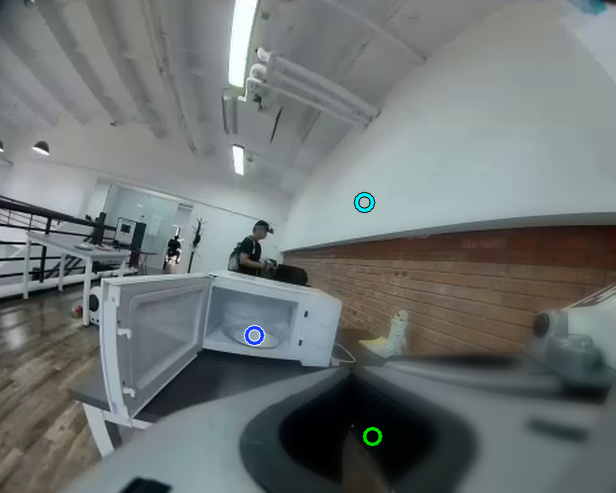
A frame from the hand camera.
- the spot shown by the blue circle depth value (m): 0.63
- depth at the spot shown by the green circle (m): 0.07
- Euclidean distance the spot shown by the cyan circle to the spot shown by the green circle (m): 1.62
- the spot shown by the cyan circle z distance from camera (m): 1.55
